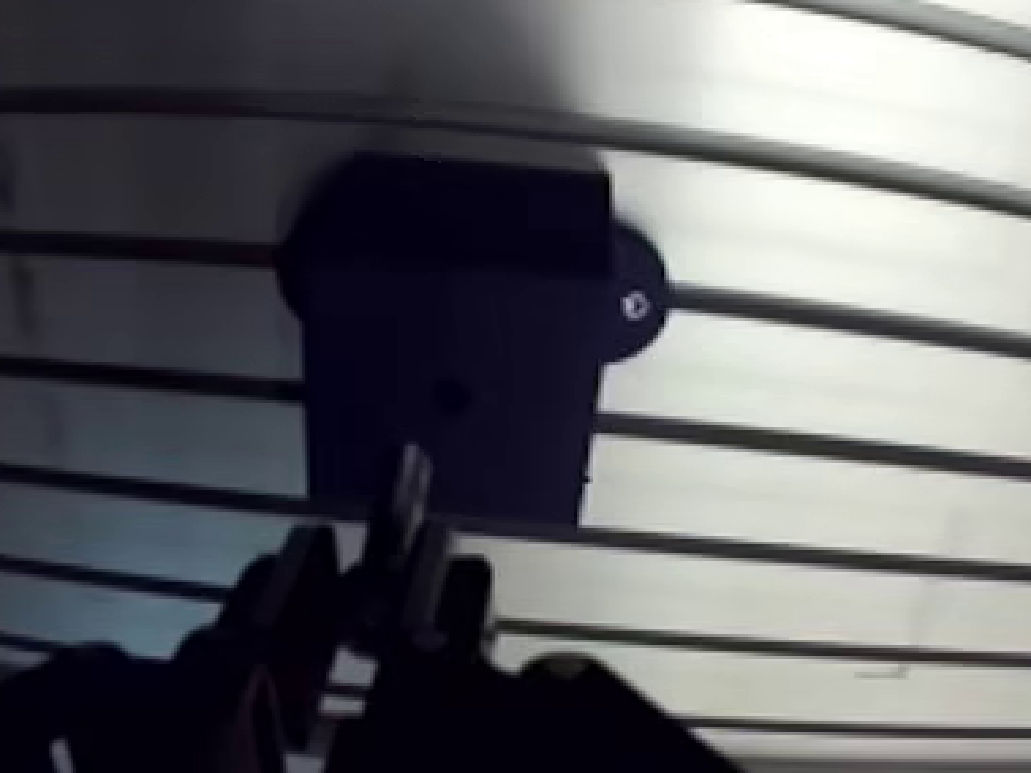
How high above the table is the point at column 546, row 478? Around 0.071 m
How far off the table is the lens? Around 0.286 m
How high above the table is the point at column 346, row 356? Around 0.070 m
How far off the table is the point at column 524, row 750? Around 0.206 m
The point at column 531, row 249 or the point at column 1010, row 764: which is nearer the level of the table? The point at column 1010, row 764
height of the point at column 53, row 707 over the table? Around 0.211 m
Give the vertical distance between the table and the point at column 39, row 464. Around 0.000 m
